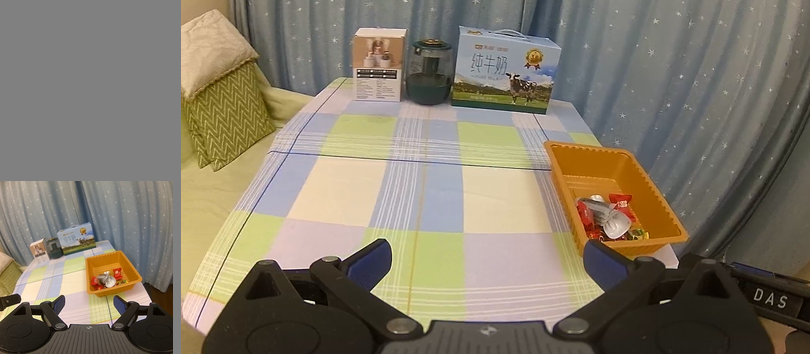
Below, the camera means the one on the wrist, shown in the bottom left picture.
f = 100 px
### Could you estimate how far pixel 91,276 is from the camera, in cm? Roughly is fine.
Close to 47 cm.

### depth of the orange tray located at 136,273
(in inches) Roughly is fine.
It's roughly 14 in from the lens.

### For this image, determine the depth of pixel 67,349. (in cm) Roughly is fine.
The depth is 4 cm.

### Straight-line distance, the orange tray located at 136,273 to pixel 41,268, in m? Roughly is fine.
roughly 0.67 m

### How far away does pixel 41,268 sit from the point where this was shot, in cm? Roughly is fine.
The camera is 74 cm from pixel 41,268.

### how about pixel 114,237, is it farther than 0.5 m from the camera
Yes

